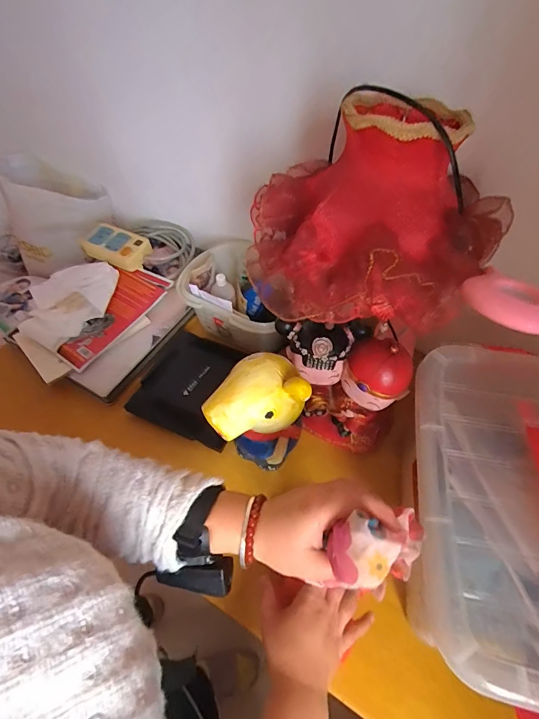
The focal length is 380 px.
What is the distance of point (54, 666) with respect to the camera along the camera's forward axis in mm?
187

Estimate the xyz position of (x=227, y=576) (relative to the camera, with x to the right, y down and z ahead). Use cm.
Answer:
(-4.1, 21.1, 36.9)

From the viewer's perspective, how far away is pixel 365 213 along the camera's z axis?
359mm

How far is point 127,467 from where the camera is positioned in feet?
1.16

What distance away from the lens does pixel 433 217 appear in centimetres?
35.2

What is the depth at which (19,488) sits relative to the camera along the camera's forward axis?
0.900 ft

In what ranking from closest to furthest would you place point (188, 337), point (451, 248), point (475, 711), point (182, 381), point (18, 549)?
point (18, 549)
point (451, 248)
point (475, 711)
point (182, 381)
point (188, 337)

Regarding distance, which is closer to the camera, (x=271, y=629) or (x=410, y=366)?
(x=271, y=629)

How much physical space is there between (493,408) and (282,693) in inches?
13.99

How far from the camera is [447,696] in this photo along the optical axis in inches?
16.81

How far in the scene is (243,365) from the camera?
1.438 feet

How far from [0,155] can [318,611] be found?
1.18 metres

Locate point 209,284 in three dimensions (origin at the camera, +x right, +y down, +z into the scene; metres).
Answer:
(-0.109, -0.138, 0.693)

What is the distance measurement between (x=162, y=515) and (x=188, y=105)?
678 millimetres

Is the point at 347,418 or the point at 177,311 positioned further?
the point at 177,311

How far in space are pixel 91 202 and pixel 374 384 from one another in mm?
746

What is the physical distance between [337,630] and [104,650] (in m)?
0.28

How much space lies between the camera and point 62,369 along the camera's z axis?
0.65 meters

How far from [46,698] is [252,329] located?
49.3 cm

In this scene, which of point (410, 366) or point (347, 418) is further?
point (347, 418)

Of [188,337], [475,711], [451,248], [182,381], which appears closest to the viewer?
[451,248]

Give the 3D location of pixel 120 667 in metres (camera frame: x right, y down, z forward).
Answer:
(-0.084, 0.173, 0.213)

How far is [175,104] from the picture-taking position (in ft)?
2.15
